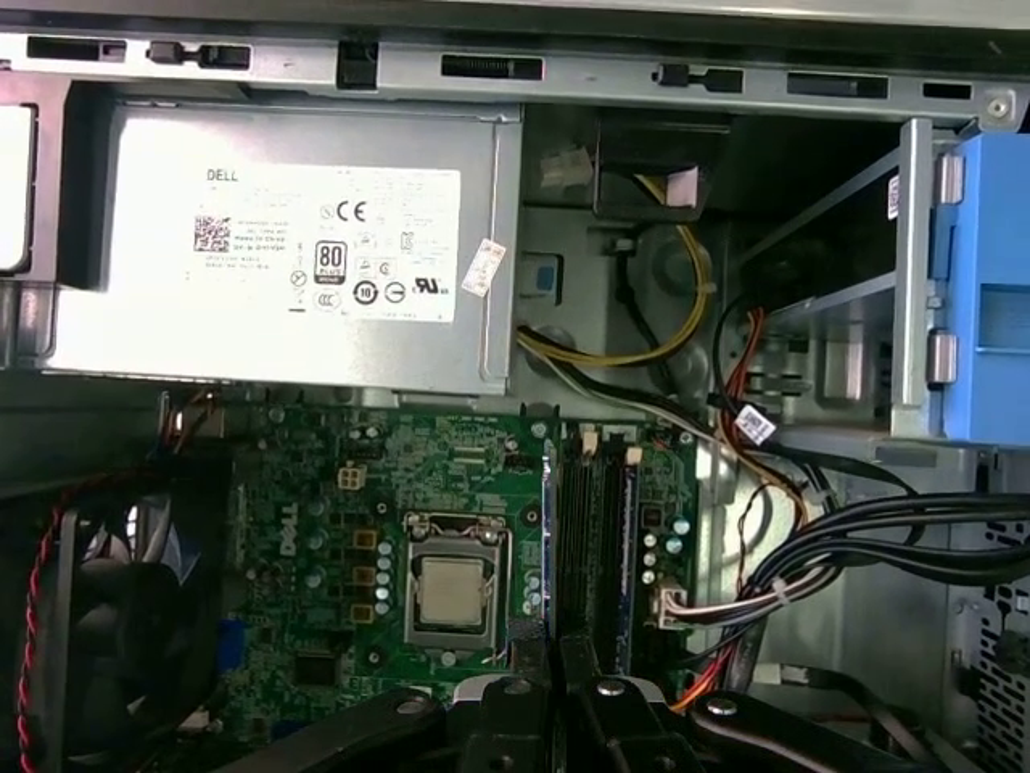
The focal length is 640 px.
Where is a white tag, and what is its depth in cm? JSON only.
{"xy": [477, 282], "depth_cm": 17.6}
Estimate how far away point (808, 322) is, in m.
0.268
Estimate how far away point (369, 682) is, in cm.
31.5
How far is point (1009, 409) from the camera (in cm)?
16.1
